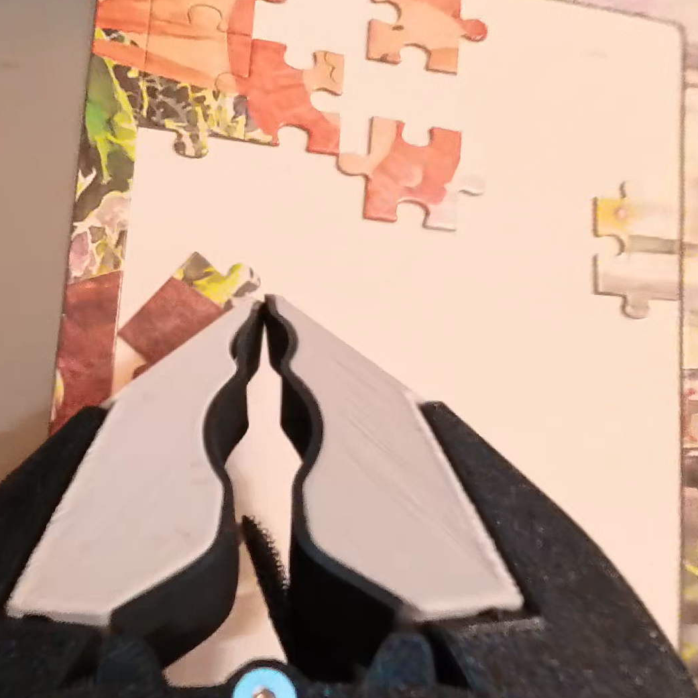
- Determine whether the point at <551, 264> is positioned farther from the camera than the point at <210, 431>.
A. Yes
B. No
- A
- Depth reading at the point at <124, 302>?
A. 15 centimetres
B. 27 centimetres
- A
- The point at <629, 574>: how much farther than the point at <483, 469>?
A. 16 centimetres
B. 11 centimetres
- B
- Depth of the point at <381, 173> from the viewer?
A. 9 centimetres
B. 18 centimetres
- B
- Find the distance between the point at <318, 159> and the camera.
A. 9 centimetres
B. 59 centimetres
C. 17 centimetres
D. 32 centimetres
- C
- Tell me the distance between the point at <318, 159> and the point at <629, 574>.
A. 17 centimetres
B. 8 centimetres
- A
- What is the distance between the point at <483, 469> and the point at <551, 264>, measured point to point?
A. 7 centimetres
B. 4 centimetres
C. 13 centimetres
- C
